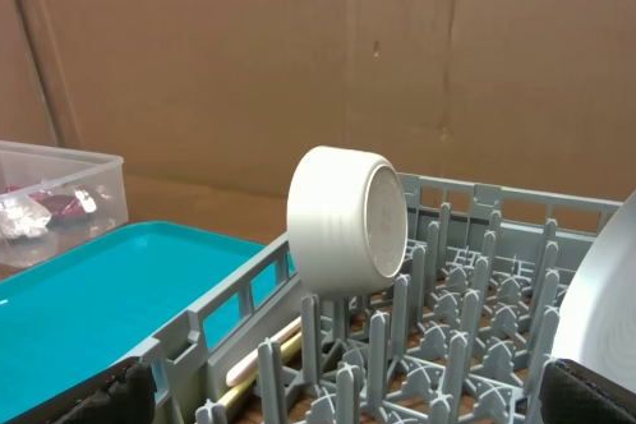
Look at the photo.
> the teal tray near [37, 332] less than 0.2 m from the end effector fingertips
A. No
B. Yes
A
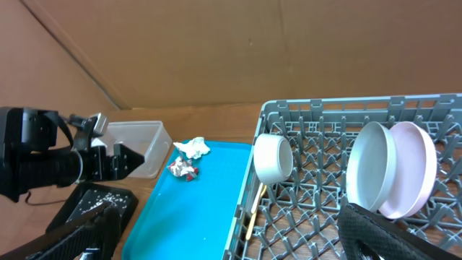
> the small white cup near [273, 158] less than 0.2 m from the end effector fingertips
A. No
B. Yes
A
